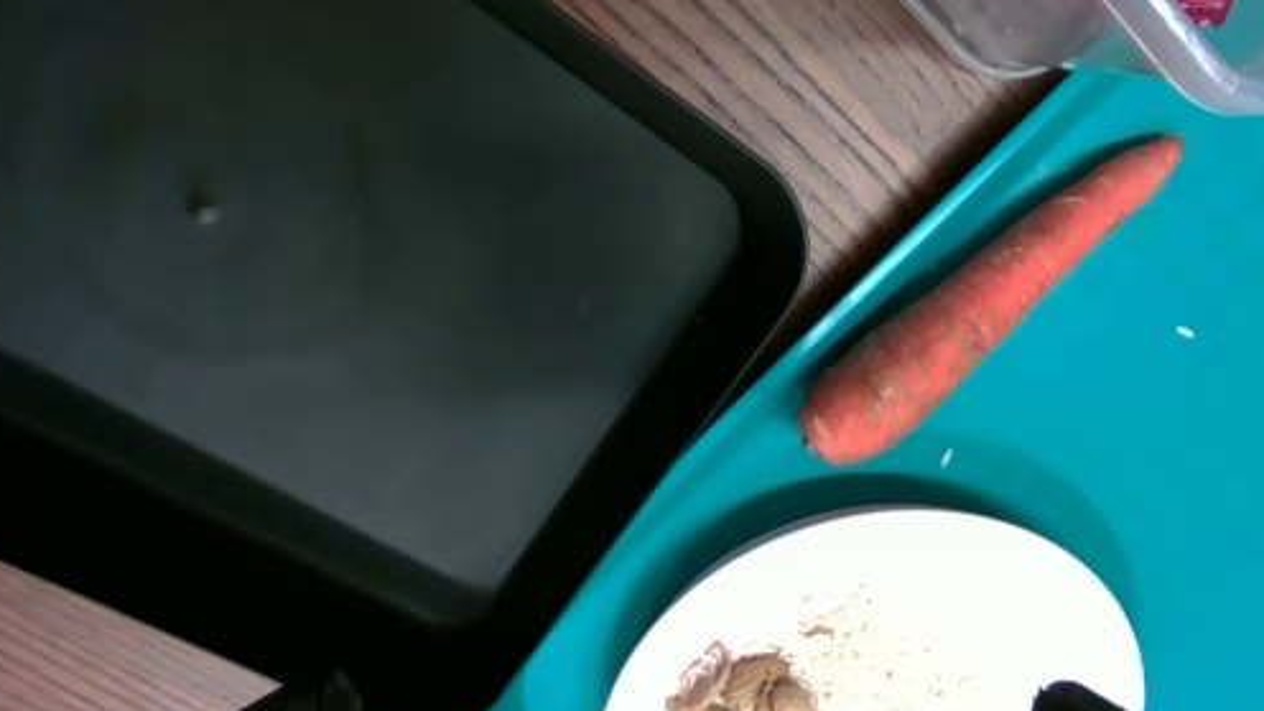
Q1. Does the teal tray located at [1232, 459] come before or after the image centre in a right-to-left scan?
[A] after
[B] before
A1. B

Q2. With the camera held level facing north, which way from centre lies the orange carrot, east or west?
[A] west
[B] east
A2. B

